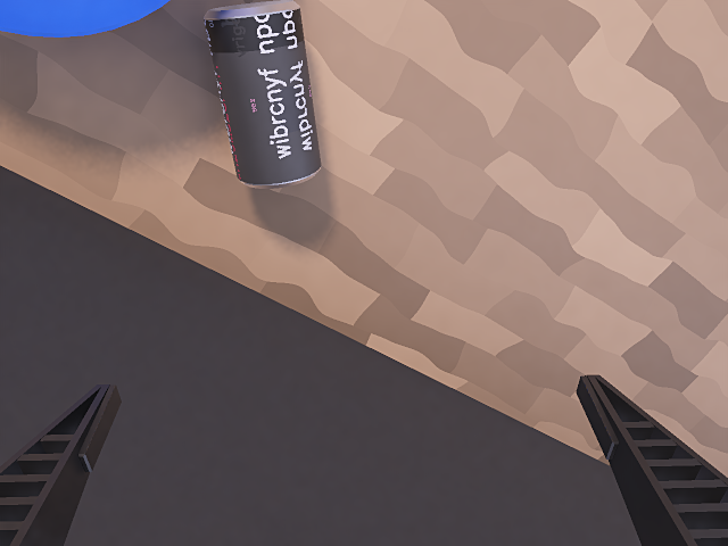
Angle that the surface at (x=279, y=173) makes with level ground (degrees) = 2°
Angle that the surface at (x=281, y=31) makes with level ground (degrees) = 30°
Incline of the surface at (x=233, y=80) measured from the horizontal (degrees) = 39°
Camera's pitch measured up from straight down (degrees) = 30°
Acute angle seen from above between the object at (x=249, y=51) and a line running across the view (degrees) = 84°
